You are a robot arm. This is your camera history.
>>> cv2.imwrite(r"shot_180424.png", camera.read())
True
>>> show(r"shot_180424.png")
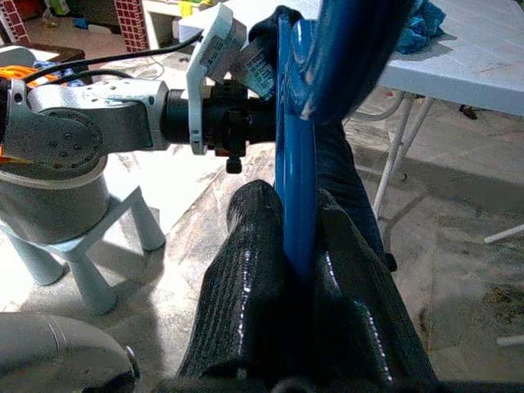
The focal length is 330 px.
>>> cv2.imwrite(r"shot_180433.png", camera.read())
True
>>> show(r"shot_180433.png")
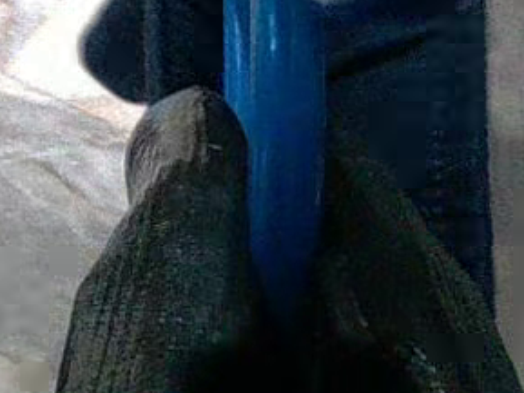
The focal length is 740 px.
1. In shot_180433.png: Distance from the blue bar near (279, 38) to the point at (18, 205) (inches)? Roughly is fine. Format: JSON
{"answer_in": 32}
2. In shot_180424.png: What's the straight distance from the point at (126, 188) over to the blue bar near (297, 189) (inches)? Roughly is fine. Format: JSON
{"answer_in": 39}
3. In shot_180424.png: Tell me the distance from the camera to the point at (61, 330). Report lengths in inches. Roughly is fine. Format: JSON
{"answer_in": 16}
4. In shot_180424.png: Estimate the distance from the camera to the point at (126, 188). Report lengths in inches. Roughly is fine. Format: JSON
{"answer_in": 38}
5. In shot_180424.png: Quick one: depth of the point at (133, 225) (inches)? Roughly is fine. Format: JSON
{"answer_in": 46}
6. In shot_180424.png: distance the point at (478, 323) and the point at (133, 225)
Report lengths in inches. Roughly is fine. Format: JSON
{"answer_in": 44}
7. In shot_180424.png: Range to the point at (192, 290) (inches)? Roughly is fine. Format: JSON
{"answer_in": 40}
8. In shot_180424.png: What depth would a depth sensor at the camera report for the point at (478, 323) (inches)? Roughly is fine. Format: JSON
{"answer_in": 37}
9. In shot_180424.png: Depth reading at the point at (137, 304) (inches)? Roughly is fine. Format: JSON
{"answer_in": 39}
